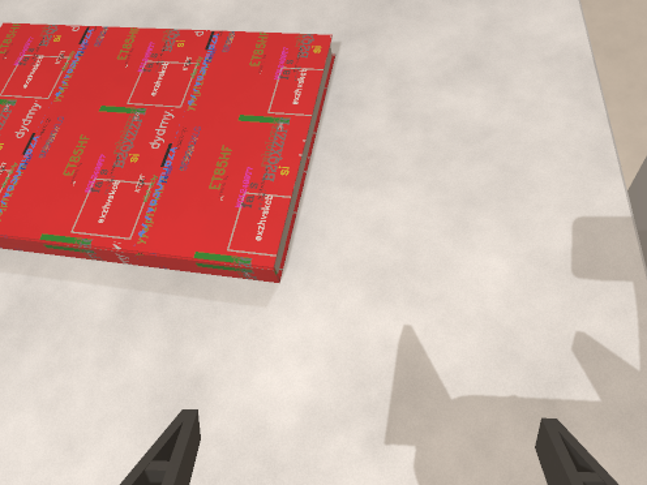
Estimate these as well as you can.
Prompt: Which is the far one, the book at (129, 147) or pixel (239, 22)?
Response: pixel (239, 22)

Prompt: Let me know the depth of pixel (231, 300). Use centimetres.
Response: 33.1

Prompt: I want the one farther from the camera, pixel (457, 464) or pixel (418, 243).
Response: pixel (418, 243)

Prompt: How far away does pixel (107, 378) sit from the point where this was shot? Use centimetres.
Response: 31.9

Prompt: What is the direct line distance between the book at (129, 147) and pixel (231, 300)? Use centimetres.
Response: 11.8

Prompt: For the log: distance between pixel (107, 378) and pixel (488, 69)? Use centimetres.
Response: 28.9

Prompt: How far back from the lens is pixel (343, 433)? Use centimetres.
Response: 29.0

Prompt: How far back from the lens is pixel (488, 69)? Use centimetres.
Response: 38.2

